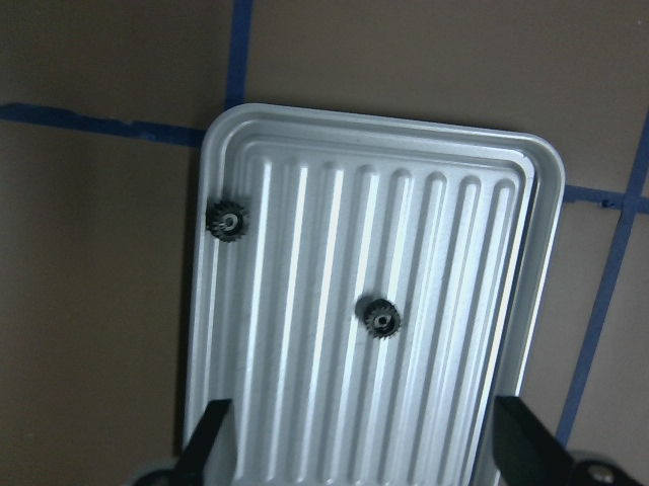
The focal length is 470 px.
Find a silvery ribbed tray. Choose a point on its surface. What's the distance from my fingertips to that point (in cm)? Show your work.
Where the fingertips would meet: at (361, 412), depth ≈ 16.0 cm
Silvery ribbed tray: at (258, 137), depth ≈ 25.7 cm
Ahead = object depth − fingertip depth = 25.7 − 16.0 = 9.7 cm
Right of the fingertips ≈ -4.9 cm
Down from the fingertips ≈ -11.5 cm
Straight-line distance = √(ahead² + right² + down²) = √(9.7² + (-4.9)² + (-11.5)²) = 15.8 cm
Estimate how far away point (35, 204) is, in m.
0.261
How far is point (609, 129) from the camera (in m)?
0.272
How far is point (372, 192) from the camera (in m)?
0.270
